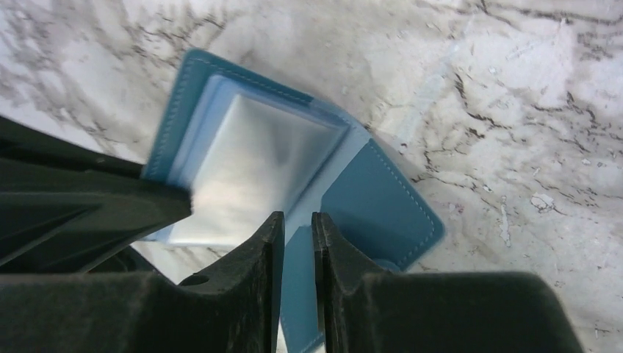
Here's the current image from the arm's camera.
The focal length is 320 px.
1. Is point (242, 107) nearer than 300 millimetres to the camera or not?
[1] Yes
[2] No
1
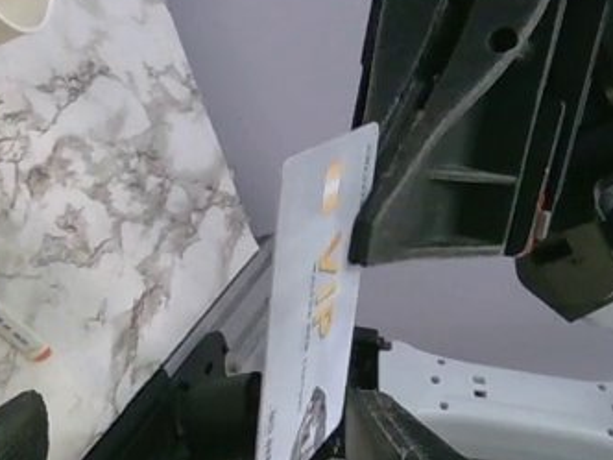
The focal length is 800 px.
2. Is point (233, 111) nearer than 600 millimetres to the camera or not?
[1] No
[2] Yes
1
